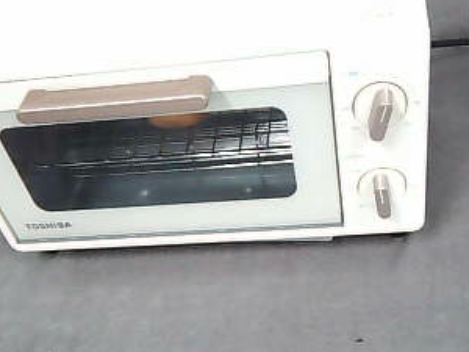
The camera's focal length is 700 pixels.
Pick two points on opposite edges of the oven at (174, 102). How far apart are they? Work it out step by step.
Real size: about 18.8 cm
Edges: (170, 5), (180, 242)
Size in pixels = sqrt((180 - 170)^2 + (242 - 5)^2) = 237 px
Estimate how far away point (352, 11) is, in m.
0.47
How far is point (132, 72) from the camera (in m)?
0.47
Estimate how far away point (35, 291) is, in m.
0.63
